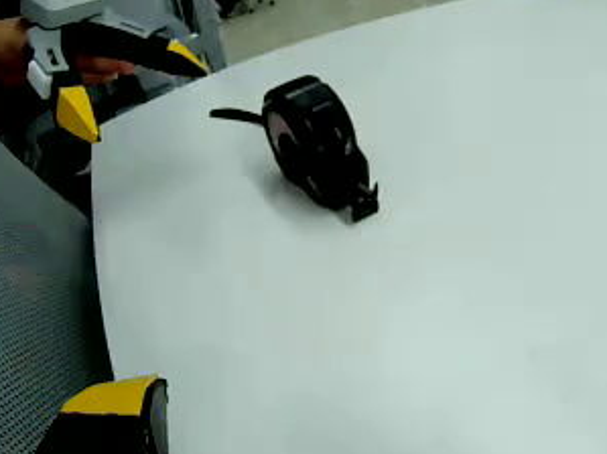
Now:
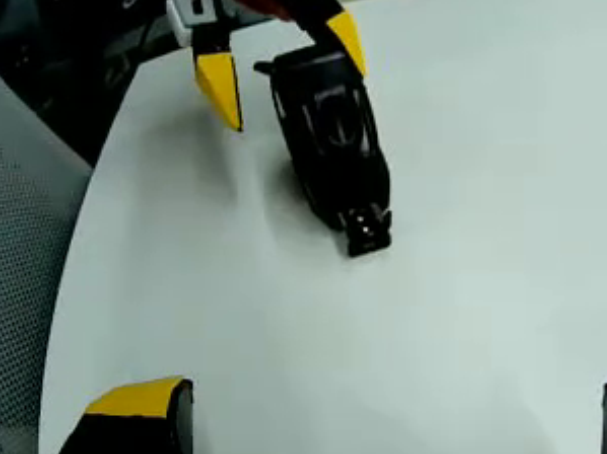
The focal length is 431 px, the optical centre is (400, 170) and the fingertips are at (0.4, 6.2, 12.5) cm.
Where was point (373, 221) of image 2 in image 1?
[365, 193]
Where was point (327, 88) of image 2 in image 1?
[320, 103]
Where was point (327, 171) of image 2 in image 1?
[325, 164]
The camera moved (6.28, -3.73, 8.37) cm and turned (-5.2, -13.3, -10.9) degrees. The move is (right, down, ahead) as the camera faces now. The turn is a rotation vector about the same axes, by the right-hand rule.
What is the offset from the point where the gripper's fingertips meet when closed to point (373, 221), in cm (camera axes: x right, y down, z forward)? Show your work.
In image 1: (365, 193)
Lens distortion: small
Without the rotation = (365, 193) rotated by (5.2, 13.3, 10.9) degrees = (465, 156)
Parallax in x = 465 - 373 = 92 px
Pixels from centre = 465 - 400 = 65 px
Depth = (focal length * move right - pixels from centre * move ahead) / parallax = (431 * 6.28 - 65 * 8.37) / 92 = (2706.68 - 544.05) / 92 = 2162.63 / 92 = 23.5 cm
Right of the camera = (x - centre x) * depth / focal length = (373 - 400) * 23.5 / 431 = -1.5 cm
Down from the camera = (y - centre y) * depth / focal length = (221 - 170) * 23.5 / 431 = 2.8 cm
Offset = (right, down, depth) - fingertips = (-1.5, 2.8, 23.5) - (0.4, 6.2, 12.5) = (-1.9, -3.4, 11.0) cm
Would the fingertips close on that exact spot? no
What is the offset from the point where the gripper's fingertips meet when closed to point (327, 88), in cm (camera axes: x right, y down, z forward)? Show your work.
In image 1: (320, 103)
Lens distortion: small
Without the rotation = (320, 103) rotated by (5.2, 13.3, 10.9) degrees = (438, 59)
Parallax in x = 438 - 327 = 111 px
Pixels from centre = 438 - 400 = 38 px
Depth = (focal length * move right - pixels from centre * move ahead) / parallax = (431 * 6.28 - 38 * 8.37) / 111 = (2706.68 - 318.06) / 111 = 2388.62 / 111 = 21.5 cm
Right of the camera = (x - centre x) * depth / focal length = (327 - 400) * 21.5 / 431 = -3.6 cm
Down from the camera = (y - centre y) * depth / focal length = (88 - 170) * 21.5 / 431 = -4.1 cm
Offset = (right, down, depth) - fingertips = (-3.6, -4.1, 21.5) - (0.4, 6.2, 12.5) = (-4.0, -10.3, 9.0) cm
Would the fingertips close on that exact spot? no
